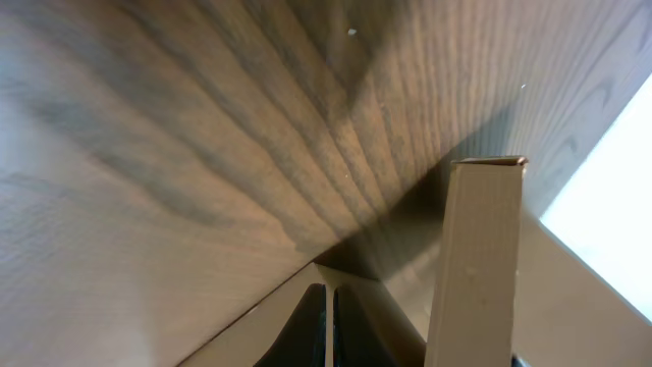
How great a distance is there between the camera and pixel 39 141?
76 mm

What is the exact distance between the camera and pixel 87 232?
9.9 cm

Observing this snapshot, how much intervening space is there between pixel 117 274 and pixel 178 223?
29mm

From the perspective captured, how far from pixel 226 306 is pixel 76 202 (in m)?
0.122

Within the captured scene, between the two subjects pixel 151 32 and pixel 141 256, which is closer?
pixel 151 32

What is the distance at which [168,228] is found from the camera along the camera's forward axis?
0.119 m

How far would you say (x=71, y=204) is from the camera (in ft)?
0.294

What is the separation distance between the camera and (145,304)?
0.467ft

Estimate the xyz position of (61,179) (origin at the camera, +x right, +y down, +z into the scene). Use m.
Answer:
(-0.068, -0.001, 0.083)

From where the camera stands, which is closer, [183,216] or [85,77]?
[85,77]

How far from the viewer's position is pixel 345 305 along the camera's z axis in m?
0.078

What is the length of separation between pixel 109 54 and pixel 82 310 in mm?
100

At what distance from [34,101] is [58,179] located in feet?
0.071

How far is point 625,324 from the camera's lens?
64.0 cm

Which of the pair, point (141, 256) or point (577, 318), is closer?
point (141, 256)

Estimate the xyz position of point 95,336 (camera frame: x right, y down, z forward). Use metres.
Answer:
(-0.097, 0.064, 0.136)

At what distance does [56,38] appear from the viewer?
6.5cm
